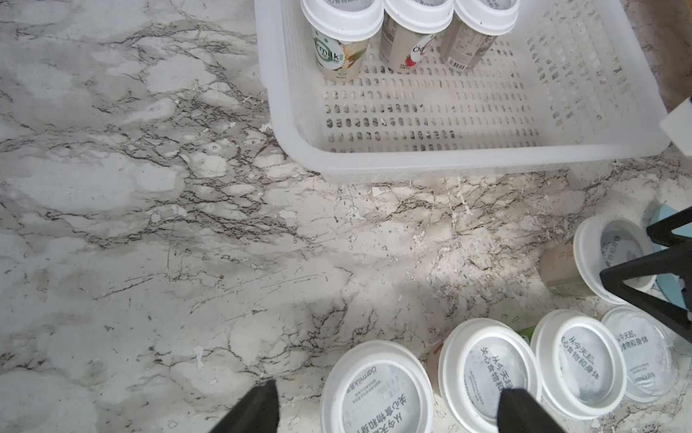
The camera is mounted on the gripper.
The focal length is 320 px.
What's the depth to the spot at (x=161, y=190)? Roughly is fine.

29cm

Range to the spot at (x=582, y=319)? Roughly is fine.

21cm

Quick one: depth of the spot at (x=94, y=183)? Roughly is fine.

29cm

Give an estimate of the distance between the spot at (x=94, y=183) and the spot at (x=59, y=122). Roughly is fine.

6cm

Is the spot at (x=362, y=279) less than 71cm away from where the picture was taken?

Yes

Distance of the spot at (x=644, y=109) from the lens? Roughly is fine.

25cm

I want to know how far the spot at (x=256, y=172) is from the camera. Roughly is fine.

31cm

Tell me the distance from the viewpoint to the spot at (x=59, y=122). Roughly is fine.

30cm

